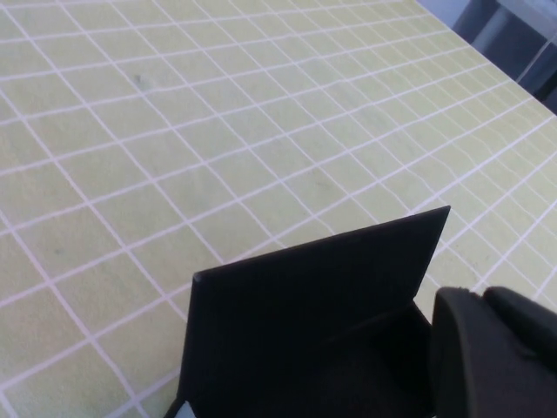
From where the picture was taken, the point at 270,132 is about 443 mm away.
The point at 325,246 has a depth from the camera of 235 mm.
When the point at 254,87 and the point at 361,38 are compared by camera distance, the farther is the point at 361,38.
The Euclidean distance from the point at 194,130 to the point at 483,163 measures 315 mm.
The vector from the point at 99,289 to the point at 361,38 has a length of 483 mm.
